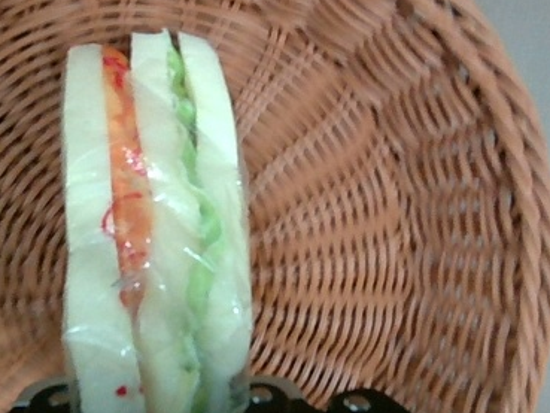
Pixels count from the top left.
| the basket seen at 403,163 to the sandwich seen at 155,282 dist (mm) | 139 |
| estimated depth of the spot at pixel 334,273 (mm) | 234 |
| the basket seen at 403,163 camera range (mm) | 228 |
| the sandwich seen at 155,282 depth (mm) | 115 |
